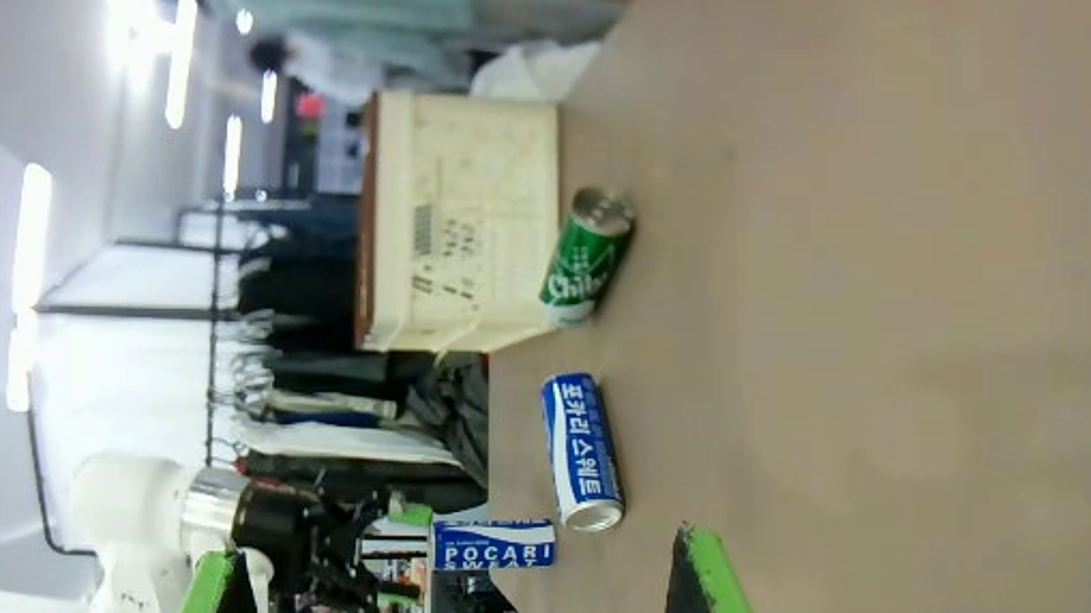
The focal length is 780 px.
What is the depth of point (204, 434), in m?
2.40
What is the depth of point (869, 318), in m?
0.32
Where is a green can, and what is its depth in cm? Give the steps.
Location: (596, 232)
Opposite edges: (557, 249), (616, 270)
Span in the image = √((616 - 557)² + (270 - 249)²) = 63 px
Real span ≈ 5.3 cm
Depth = focal length × real span / span in the image = 780 × 5.3 / 63 = 65.6 cm
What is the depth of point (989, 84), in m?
0.24
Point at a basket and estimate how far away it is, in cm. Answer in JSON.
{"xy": [459, 200], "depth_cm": 81.0}
